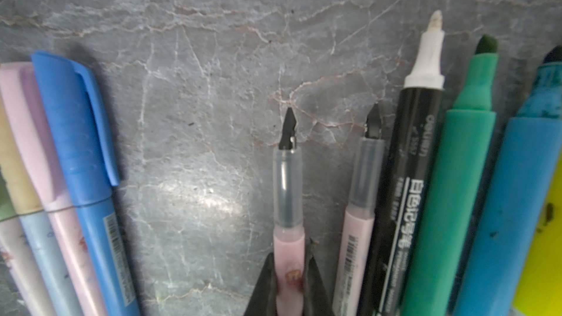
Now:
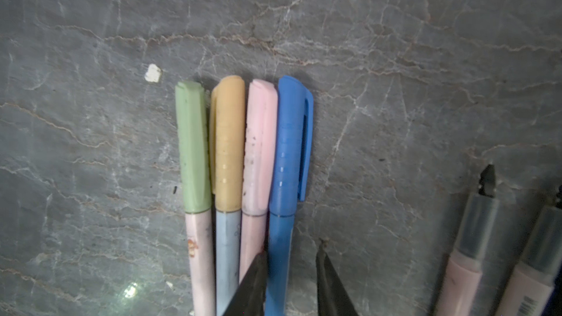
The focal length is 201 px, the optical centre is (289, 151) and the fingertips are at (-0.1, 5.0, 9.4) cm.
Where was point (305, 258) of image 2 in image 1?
[146, 244]
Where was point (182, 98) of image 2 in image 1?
out of view
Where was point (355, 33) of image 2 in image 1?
out of view
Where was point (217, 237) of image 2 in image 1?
[30, 242]
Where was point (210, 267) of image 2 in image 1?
[37, 275]
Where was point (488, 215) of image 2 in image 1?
[294, 171]
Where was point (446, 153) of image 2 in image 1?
[253, 103]
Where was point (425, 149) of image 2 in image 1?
[231, 103]
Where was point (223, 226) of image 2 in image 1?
[30, 229]
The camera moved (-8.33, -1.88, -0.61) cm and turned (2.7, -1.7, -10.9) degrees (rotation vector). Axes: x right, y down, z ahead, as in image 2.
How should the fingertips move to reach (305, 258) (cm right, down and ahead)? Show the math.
In image 1: (146, 244)
Lens distortion: small
Without the rotation = (146, 244) rotated by (-2.7, 1.7, 10.9) degrees = (136, 225)
Shift in x = 136 - 305 = -169 px
Pixels from centre = 136 - 289 = -153 px
Depth = (focal length * move right - pixels from centre * move ahead) / shift = (201 * (-8.33) - (-153) * (-0.61)) / (-169) = (-1674.33 - 93.33) / (-169) = -1767.66 / (-169) = 10.5 cm
Right of the camera ~ 0.8 cm
Down from the camera ~ 5.2 cm
From the fingertips = (right, down, depth) - fingertips = (0.8, 5.2, 10.5) - (-0.1, 5.0, 9.4) = (0.9, 0.2, 1.1) cm
Would the fingertips close on that exact spot? maybe
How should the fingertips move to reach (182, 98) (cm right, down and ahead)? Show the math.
In image 1: out of view, so can't triangulate
Depth ~ 9.0 cm
Right of the camera ~ -4.8 cm
Down from the camera ~ -2.2 cm
From the fingertips = (right, down, depth) - fingertips = (-4.8, -2.2, 9.0) - (-0.1, 5.0, 9.4) = (-4.7, -7.2, -0.4) cm
Would the fingertips close on that exact spot? no
